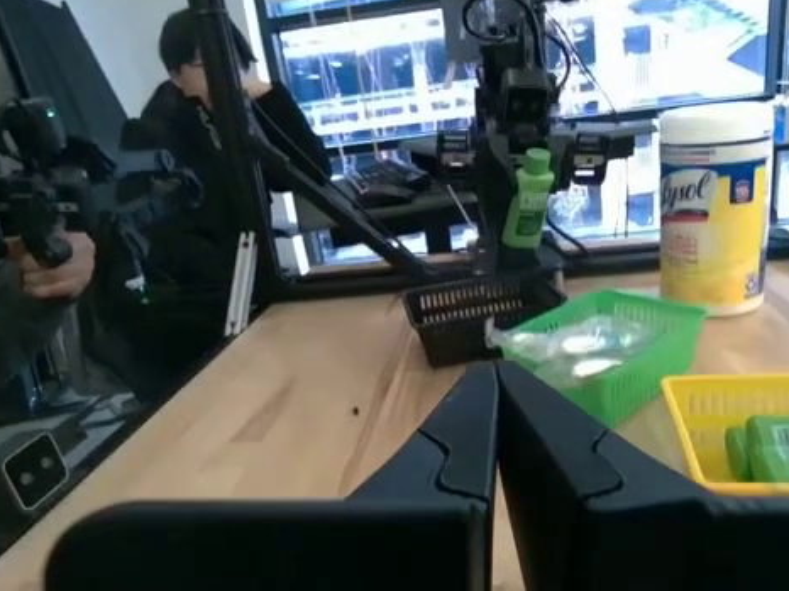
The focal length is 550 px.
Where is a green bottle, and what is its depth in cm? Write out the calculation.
Location: (524, 229)
Edges: (519, 247), (541, 150)
Size in pixels = √((541 - 519)² + (247 - 150)²) = 99 px
Actual size ≈ 9.8 cm
Distance from the camera = focal length · actual size / size in pixels = 550 · 9.8 / 99 = 54.4 cm
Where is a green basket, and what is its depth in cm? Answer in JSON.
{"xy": [625, 388], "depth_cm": 41.7}
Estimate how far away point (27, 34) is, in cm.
245.9
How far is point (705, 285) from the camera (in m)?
0.586
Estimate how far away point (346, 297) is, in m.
0.822
